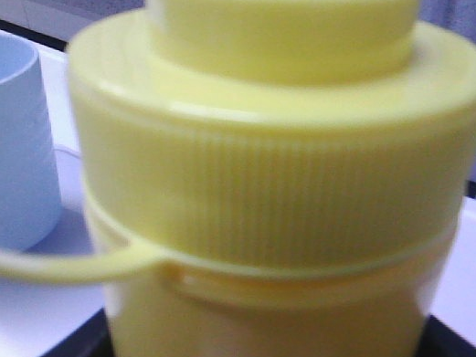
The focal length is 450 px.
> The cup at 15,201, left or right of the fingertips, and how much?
10.6 cm left.
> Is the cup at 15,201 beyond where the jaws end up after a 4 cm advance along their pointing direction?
Yes.
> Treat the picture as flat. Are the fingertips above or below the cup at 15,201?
Below.
